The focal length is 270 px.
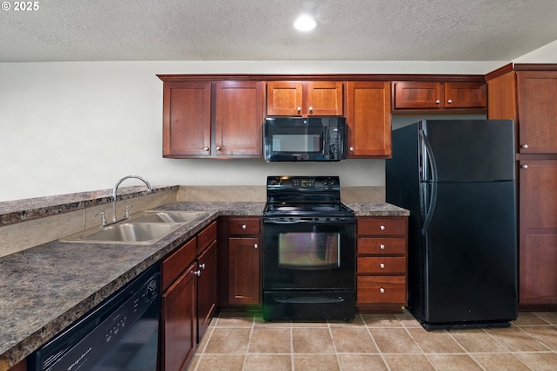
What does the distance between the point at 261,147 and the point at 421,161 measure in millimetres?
1383

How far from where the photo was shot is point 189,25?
2.27 m

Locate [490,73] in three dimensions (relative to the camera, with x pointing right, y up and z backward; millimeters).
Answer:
(2002, 1057, -2563)

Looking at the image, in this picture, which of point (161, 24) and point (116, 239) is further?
point (161, 24)

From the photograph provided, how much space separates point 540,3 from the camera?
1.97 meters

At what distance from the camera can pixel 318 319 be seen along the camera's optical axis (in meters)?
2.27

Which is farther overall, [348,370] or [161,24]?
[161,24]

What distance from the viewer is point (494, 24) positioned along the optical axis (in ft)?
7.36

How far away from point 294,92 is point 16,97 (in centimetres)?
310

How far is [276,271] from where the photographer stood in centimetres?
226

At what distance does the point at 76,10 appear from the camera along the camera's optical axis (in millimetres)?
2072

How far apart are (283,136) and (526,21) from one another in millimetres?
2176

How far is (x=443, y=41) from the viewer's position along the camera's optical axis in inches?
99.1

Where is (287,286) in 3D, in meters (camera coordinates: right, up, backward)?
(0.08, -0.84, -2.26)

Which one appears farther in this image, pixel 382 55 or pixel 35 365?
pixel 382 55

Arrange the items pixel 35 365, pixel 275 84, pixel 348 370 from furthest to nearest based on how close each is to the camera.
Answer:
pixel 275 84 → pixel 348 370 → pixel 35 365

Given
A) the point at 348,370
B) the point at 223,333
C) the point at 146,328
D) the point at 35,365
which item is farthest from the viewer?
the point at 223,333

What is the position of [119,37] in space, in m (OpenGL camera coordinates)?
(-1.47, 1.36, -2.49)

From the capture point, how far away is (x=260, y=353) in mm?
1871

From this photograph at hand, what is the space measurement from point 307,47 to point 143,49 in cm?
164

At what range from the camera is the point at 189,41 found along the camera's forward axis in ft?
8.37

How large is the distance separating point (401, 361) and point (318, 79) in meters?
2.36

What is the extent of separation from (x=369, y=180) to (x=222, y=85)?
183cm
